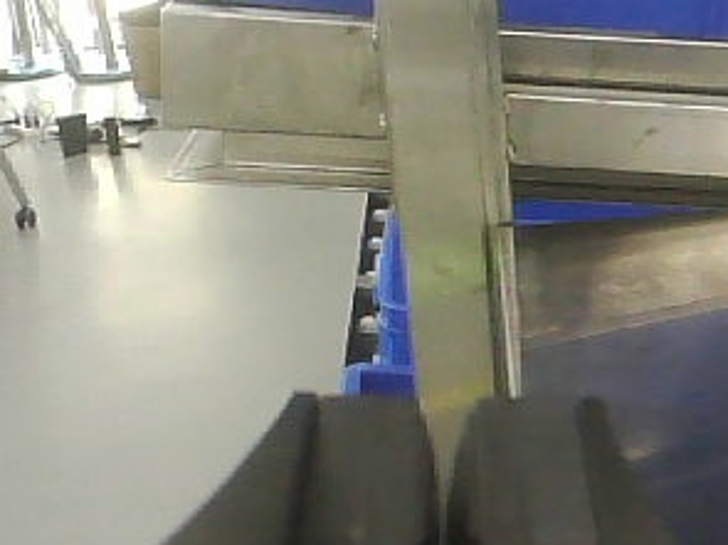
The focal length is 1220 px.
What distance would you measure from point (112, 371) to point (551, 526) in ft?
6.928

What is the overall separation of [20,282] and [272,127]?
2067 mm

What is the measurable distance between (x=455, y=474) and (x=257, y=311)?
224.3 cm

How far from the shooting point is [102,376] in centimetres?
214.2

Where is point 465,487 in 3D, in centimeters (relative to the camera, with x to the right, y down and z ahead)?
(0.8, 1.8, 10.0)

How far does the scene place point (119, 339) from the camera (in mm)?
2273

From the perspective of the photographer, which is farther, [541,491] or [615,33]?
[615,33]

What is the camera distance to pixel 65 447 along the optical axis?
1.913 meters

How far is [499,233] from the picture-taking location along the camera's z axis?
637 millimetres

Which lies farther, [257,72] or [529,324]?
[257,72]

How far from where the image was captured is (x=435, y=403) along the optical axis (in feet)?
2.059

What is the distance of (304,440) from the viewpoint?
10.6 cm

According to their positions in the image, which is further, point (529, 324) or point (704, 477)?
point (529, 324)

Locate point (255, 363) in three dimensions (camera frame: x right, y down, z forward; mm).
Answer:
(-188, 158, 2125)

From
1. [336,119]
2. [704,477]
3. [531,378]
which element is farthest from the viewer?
[336,119]

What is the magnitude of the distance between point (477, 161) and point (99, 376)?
1621 millimetres

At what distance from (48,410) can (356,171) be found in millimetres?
1486

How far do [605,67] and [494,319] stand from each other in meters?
0.162

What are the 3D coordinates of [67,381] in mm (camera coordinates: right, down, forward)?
(-510, 186, 2135)

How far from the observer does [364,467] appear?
103 millimetres

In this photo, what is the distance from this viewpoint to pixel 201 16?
2.128ft

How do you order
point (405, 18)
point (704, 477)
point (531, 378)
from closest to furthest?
point (704, 477) → point (531, 378) → point (405, 18)

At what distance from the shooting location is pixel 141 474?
1814 mm
